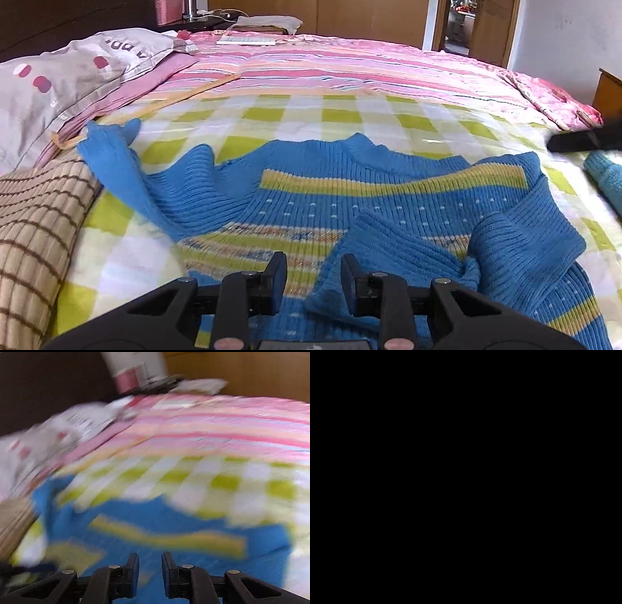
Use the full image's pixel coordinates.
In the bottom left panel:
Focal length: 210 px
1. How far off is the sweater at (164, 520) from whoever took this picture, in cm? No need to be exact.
Depth: 35 cm.
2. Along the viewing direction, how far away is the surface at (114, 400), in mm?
The camera is 1457 mm from the surface at (114, 400).
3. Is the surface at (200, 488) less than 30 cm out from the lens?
No
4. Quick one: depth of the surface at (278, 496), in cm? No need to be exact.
That's 34 cm.
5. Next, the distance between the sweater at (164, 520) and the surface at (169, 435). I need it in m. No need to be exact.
roughly 0.46 m
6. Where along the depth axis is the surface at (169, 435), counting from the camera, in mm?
751 mm, roughly.
